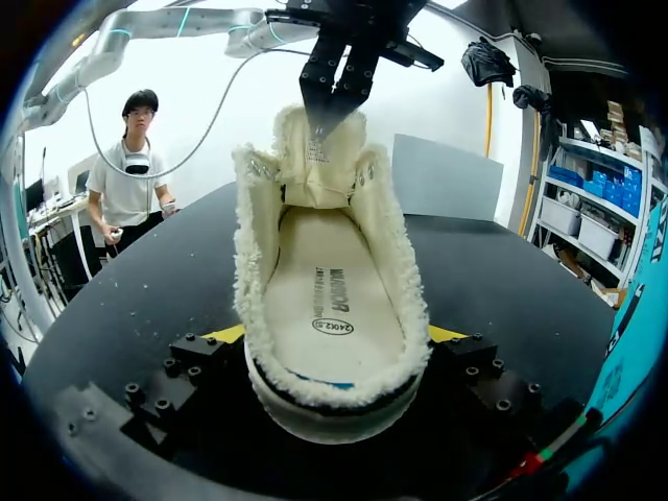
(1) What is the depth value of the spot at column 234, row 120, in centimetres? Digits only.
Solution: 120.5
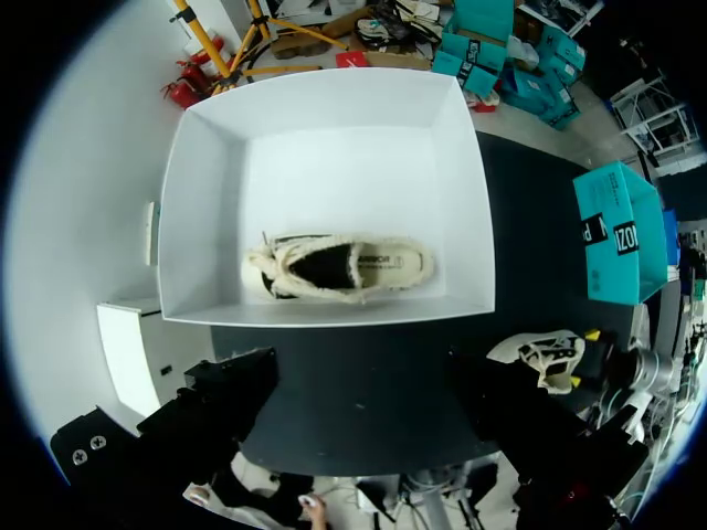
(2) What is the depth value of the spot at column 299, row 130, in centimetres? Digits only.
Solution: 33.9
